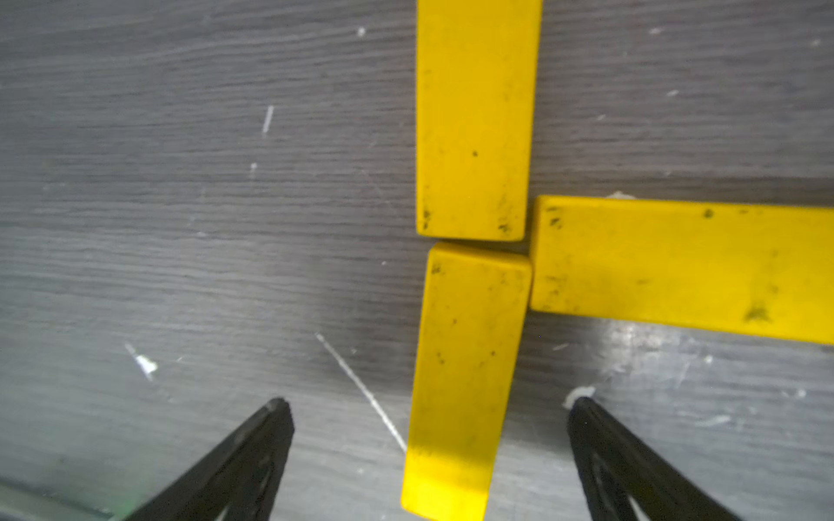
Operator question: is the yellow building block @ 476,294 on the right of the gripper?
Yes.

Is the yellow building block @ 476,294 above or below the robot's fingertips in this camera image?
Above.

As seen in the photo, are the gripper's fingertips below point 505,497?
No.

